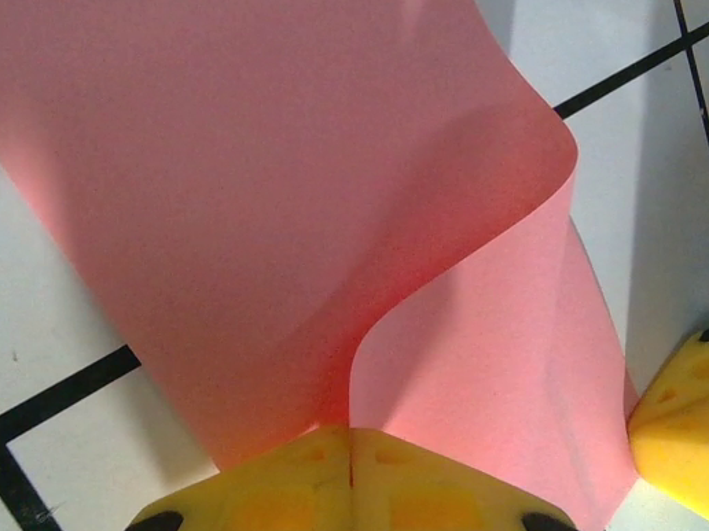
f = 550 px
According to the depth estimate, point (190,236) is 8.6 centimetres from the camera.
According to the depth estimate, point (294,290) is 9.6 centimetres from the camera.
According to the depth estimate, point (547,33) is 13.1 centimetres from the camera.
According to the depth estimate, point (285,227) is 9.5 centimetres from the camera.
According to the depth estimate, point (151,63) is 8.2 centimetres from the camera.
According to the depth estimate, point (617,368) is 14.8 centimetres from the camera.
